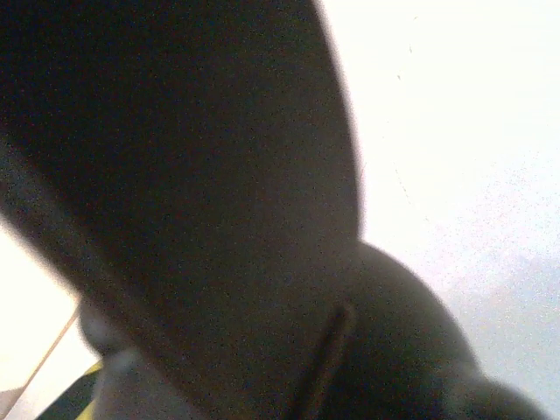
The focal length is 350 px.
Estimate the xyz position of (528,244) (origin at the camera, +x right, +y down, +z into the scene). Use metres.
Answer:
(0.116, 0.016, 0.158)

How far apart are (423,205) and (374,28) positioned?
129 mm

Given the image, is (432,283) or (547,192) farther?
(432,283)

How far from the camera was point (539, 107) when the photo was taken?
0.544 feet

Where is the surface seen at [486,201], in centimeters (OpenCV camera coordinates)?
(10.5, -0.4, 17.2)

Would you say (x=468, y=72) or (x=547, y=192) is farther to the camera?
(x=468, y=72)

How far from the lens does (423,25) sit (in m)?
0.21

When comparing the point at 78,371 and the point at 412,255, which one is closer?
the point at 412,255

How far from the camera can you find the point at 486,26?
0.616ft

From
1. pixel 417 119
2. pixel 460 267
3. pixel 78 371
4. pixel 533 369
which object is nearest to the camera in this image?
pixel 533 369

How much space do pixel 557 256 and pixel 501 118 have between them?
72 millimetres

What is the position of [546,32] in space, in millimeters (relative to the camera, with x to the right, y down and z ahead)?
(133, -88, 170)

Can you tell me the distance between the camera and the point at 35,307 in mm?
376

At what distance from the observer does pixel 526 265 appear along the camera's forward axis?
157 mm

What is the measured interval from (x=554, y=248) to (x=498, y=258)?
2.2 cm

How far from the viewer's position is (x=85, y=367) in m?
0.38

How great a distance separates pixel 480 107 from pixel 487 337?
0.385 feet

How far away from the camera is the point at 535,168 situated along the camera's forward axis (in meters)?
0.16

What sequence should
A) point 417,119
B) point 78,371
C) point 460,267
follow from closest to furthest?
point 460,267 < point 417,119 < point 78,371

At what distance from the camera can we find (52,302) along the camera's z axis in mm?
382

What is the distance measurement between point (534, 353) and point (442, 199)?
8.1cm

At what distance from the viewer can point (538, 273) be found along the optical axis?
0.505 ft

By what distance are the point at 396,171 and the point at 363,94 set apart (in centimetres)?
6.0
